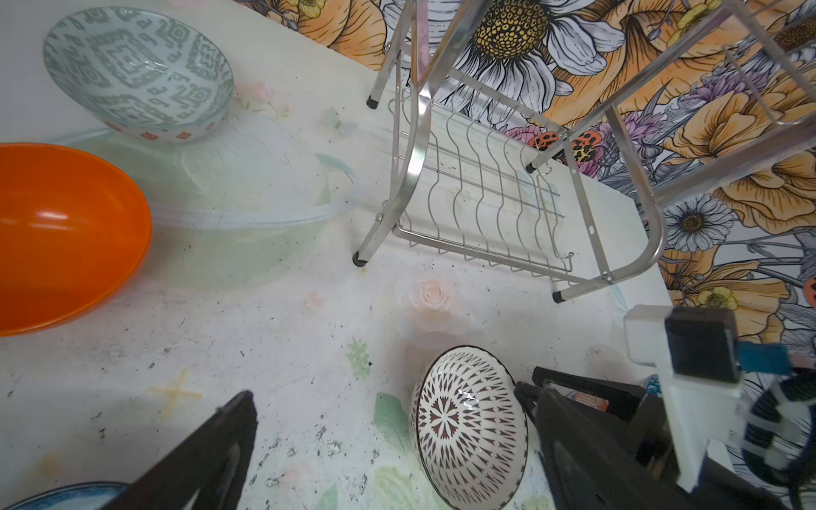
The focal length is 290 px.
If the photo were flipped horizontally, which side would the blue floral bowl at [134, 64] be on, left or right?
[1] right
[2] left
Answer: [1]
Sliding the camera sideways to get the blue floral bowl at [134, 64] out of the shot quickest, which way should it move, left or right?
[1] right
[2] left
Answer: [1]
